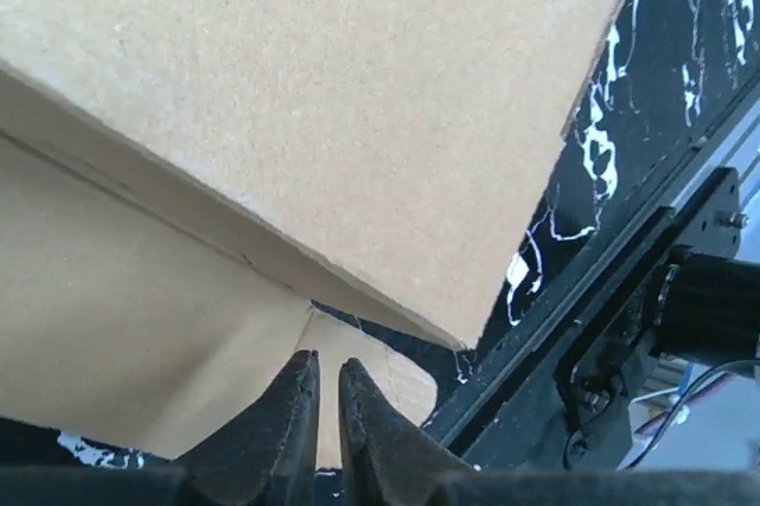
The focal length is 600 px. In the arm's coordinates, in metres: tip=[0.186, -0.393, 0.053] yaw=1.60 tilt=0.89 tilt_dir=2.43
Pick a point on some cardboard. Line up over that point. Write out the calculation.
Cardboard: at (315, 103)
Going straight down, the gripper lands at: (253, 335)
Gap right in the image ≈ -0.024 m, after correcting for the viewing angle (in raw pixels, the point is right of the landing spot)
Gap up in the image ≈ 0.062 m
Image right, in the arm's axes = (cos(yaw), sin(yaw)) = (cos(1.60), sin(1.60)) = (-0.029, 1.000)
Image up, in the arm's axes = (-sin(yaw), cos(yaw)) = (-1.000, -0.029)
Move = gap right × image right + gap up × image up = -0.024 × (-0.029, 1.000) + 0.062 × (-1.000, -0.029) = (-0.061, -0.026) m
New position = tip + move = (0.186, -0.393) + (-0.061, -0.026) = (0.125, -0.419) m
Distance to move = √((-0.061)² + (-0.026)²) = 0.066 m
Already lined up (within 0.02 m)? 0.066 ≥ 0.02, so no
